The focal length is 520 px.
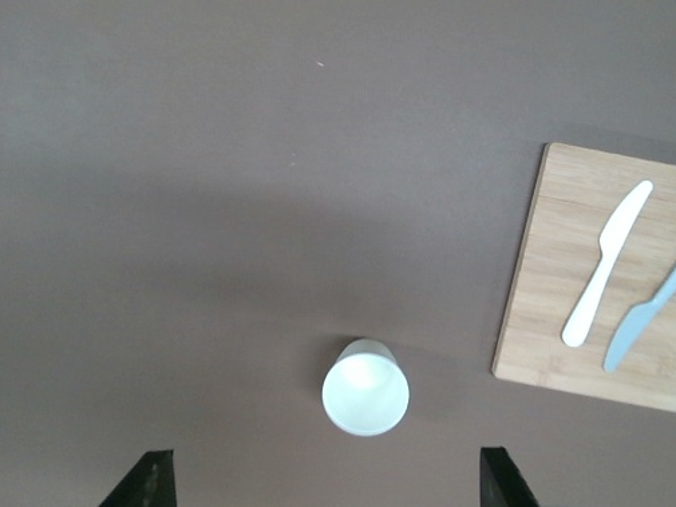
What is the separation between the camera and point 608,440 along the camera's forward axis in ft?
1.726

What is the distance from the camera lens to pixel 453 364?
0.529 metres

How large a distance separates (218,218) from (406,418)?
284 millimetres

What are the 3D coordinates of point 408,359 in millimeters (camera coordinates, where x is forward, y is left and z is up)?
(532, -74, -110)

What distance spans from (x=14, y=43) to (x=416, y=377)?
51.9cm

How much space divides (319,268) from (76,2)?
1.133 ft

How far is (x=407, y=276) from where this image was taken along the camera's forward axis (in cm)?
52.1

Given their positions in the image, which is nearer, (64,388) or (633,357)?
(633,357)

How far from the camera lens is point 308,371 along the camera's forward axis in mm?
541

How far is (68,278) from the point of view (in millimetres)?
545

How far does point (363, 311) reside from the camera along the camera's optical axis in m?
0.529

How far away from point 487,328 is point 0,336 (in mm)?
512

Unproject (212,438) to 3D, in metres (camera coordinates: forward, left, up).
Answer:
(0.556, 0.135, -0.199)

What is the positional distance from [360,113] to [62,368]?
41.1 cm

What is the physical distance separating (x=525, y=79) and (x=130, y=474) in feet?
1.577

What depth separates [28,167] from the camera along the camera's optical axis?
534 millimetres

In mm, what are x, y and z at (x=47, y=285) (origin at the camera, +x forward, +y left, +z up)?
(548, 301, -34)

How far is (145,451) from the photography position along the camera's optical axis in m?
0.562

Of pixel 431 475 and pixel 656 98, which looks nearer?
pixel 656 98

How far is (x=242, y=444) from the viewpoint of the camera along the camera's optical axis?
1.820ft

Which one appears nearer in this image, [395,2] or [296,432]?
[395,2]
